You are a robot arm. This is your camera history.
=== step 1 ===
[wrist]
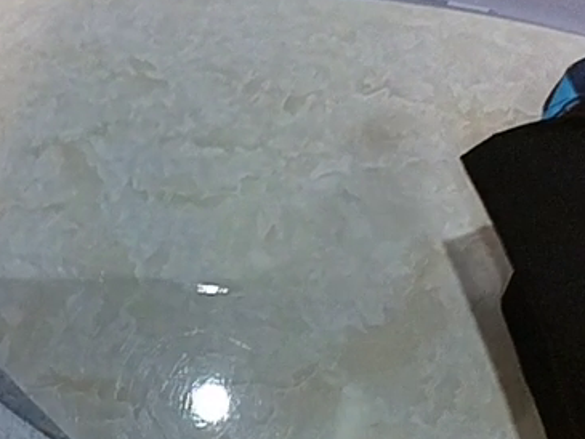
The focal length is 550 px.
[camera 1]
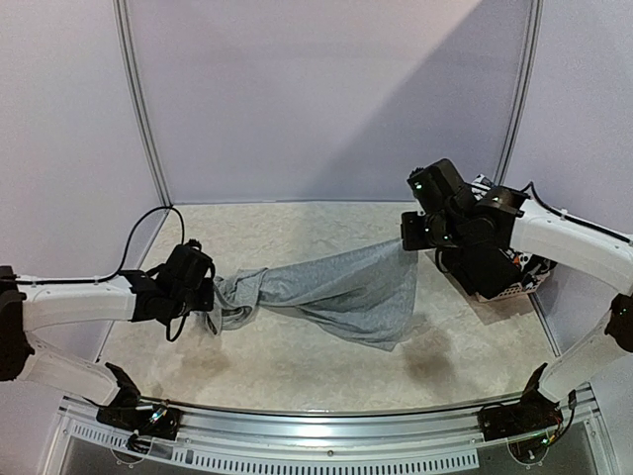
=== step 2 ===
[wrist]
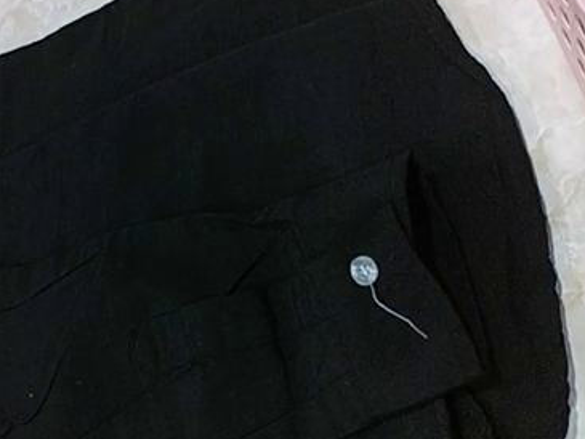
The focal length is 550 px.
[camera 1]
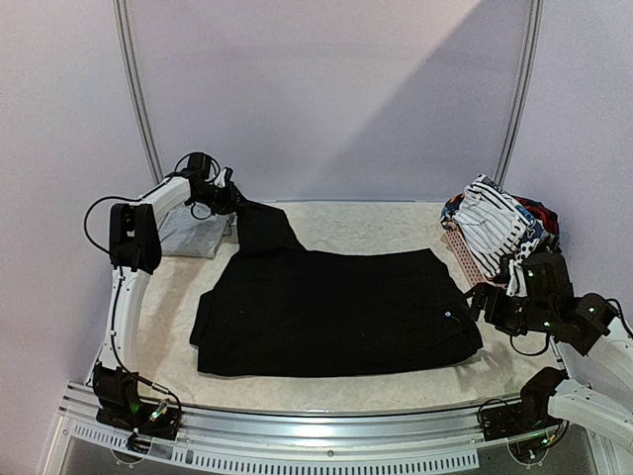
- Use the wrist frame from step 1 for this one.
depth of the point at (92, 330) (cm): 33
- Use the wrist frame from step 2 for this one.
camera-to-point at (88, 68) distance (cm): 34
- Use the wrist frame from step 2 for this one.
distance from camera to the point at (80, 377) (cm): 27
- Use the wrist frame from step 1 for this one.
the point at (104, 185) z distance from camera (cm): 38
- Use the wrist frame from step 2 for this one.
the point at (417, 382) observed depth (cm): 19
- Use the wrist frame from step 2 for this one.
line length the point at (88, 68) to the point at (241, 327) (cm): 22
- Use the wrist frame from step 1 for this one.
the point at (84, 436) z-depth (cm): 30
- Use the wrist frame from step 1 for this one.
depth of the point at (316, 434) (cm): 31
